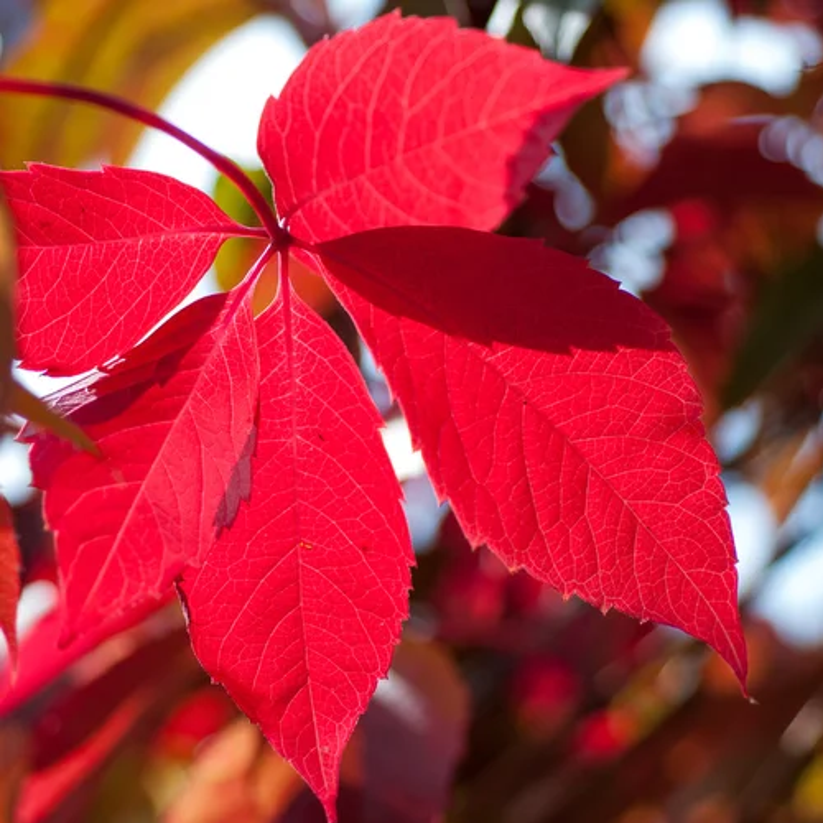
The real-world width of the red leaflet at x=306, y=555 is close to 3 cm.
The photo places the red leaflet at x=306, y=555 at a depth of 27 cm.
